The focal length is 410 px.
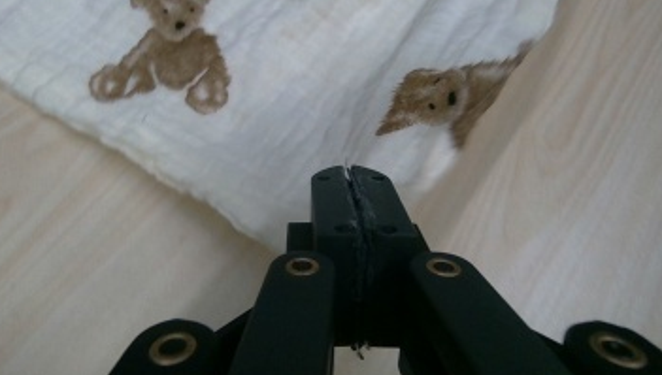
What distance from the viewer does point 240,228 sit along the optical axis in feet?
0.51

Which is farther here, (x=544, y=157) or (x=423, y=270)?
(x=544, y=157)

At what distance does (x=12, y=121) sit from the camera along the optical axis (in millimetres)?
170

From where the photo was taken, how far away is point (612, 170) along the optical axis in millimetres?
177

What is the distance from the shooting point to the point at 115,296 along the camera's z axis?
0.14 metres

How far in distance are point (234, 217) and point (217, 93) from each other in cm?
6.2

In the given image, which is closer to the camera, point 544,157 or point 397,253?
point 397,253

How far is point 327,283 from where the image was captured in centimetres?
6.8

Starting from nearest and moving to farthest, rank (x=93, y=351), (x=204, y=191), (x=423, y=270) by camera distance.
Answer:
(x=423, y=270) → (x=93, y=351) → (x=204, y=191)

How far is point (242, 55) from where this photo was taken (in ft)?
0.63

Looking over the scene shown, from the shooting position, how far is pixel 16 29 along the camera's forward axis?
0.19m

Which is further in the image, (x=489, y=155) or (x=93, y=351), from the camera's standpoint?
(x=489, y=155)

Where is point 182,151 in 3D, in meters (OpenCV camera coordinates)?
(-0.063, -0.015, 0.169)

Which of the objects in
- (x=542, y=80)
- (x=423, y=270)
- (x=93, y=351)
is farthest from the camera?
(x=542, y=80)

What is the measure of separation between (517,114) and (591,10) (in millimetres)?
86

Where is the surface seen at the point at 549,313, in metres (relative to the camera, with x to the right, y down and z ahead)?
(0.078, 0.045, 0.151)

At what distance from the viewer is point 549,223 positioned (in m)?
0.17

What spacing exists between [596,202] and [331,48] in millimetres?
133

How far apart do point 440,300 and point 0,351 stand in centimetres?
15.0

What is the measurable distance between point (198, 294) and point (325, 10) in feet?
0.49

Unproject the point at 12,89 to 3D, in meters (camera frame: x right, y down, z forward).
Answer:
(-0.145, -0.045, 0.177)

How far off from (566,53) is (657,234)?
0.09 metres

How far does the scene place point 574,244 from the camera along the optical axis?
0.16 meters
